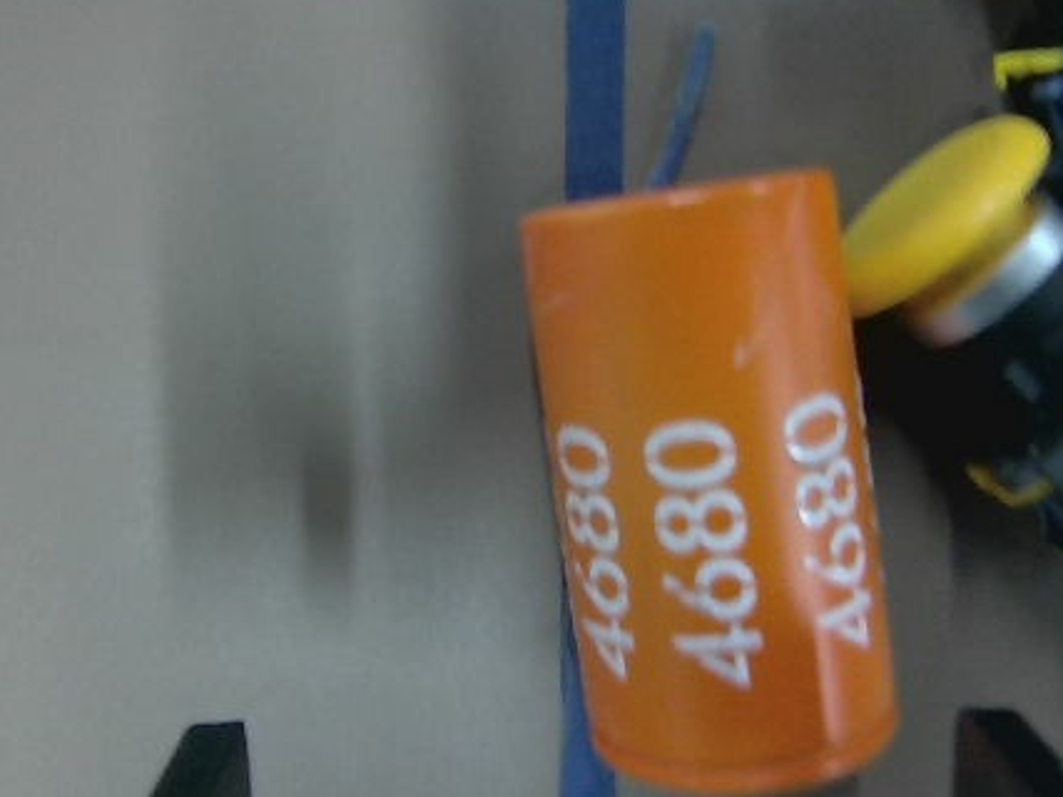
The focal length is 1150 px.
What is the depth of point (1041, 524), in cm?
19.7
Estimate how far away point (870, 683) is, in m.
0.159
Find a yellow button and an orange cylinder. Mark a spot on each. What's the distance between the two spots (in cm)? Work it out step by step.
Yellow button: at (962, 193), depth ≈ 16.2 cm
Orange cylinder: at (685, 305), depth ≈ 15.2 cm
Offset across the image ≈ 4.3 cm
Depth offset = 16.2 − 15.2 = 1.0 cm
Straight-line distance = √(offset across the image² + depth offset²) = √(4.3² + 1.0²) = 4.4 cm
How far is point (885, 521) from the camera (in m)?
0.198
